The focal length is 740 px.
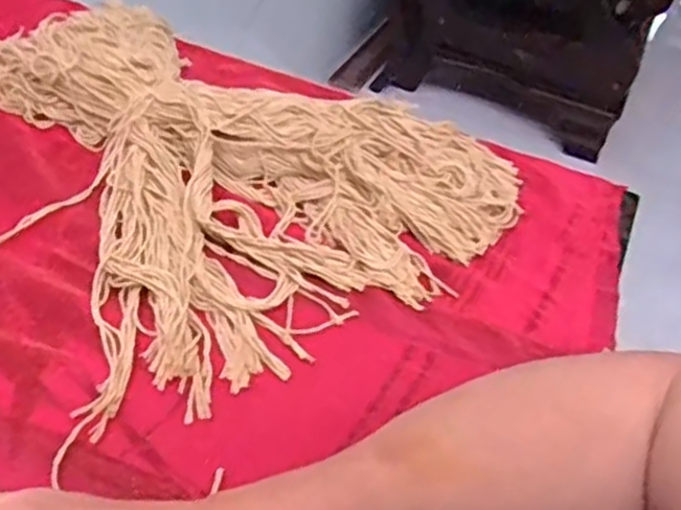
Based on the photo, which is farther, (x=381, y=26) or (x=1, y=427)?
(x=381, y=26)

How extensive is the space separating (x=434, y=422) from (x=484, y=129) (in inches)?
86.72

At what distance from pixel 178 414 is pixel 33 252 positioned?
0.149 meters

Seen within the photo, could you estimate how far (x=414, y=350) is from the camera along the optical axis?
1.386 feet

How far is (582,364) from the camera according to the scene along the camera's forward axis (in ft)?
1.134

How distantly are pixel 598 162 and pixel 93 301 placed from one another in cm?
204.4

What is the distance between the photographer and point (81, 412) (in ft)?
1.175

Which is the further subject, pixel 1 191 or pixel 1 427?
pixel 1 191

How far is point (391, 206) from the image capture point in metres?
0.495

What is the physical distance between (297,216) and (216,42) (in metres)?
1.866

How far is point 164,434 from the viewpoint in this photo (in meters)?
0.359

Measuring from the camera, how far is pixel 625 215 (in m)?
0.551

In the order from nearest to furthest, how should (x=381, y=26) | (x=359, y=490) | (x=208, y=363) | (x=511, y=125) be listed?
1. (x=359, y=490)
2. (x=208, y=363)
3. (x=381, y=26)
4. (x=511, y=125)

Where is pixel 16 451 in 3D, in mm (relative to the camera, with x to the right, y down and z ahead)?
(-153, 93, 346)

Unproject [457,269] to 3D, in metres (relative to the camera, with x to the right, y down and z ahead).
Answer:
(0.074, 0.009, 0.472)

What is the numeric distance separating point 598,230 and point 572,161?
1.772m

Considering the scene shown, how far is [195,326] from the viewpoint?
40.5 centimetres

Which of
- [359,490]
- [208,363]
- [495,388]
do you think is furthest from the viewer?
[208,363]

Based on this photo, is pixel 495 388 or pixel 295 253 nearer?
pixel 495 388

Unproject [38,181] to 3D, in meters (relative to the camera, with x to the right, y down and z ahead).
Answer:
(-0.205, -0.050, 0.497)

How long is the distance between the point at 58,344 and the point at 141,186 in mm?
129

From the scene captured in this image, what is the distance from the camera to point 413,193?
50.1 centimetres

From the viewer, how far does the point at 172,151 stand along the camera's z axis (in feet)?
1.687
